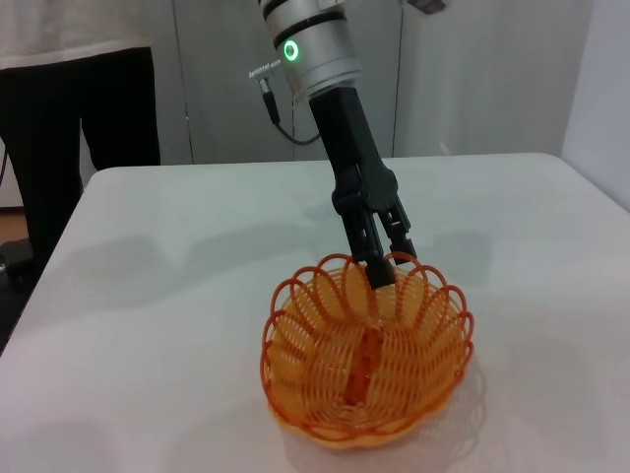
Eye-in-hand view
Query: Which lies at a shorter distance from the camera: the surface at column 245, row 270 or the surface at column 585, row 395?
Result: the surface at column 585, row 395
Query: What is the distance between the camera and the surface at column 25, row 104? [millimeters]
Result: 1050 mm
Query: Looking at this photo, what's the depth of the surface at column 67, row 244? [millimeters]
Result: 570 mm
Query: Looking at this photo, what's the depth of the surface at column 599, row 296? [millimeters]
Result: 533 mm
Query: Assess if the surface at column 450, row 81 is at a larger distance from the camera than the surface at column 598, row 145. (yes/no)
Result: yes
